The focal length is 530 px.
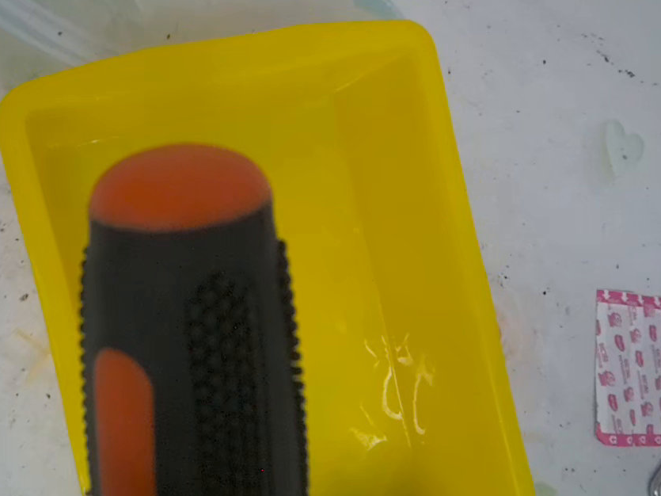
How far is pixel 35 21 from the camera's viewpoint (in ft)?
0.75

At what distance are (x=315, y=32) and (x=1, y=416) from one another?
0.21 meters

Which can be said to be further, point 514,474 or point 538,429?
point 538,429

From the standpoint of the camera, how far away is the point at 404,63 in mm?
260

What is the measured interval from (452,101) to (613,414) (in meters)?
0.21

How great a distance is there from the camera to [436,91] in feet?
0.85

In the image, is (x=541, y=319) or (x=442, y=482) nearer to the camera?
(x=442, y=482)

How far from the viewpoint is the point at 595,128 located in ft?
1.32

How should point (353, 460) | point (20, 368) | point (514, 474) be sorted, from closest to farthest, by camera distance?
point (20, 368), point (514, 474), point (353, 460)

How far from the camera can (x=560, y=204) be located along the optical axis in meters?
0.38

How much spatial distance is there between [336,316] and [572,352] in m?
0.17

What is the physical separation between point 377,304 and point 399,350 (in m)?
0.03

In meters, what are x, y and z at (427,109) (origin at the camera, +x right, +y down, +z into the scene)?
(0.041, -0.060, 0.260)

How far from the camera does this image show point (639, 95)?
0.42 meters

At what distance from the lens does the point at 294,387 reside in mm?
65

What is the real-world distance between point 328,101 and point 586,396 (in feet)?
0.79

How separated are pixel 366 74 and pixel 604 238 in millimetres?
211

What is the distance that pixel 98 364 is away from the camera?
58mm

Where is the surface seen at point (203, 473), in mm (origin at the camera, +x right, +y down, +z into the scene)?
(-14, 23, 58)

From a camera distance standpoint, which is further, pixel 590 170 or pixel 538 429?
pixel 590 170

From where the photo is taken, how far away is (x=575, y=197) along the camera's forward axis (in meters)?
0.39

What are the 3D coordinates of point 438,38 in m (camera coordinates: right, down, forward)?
(0.061, -0.121, 0.344)

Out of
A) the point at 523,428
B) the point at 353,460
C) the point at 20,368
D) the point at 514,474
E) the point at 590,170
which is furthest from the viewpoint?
the point at 590,170
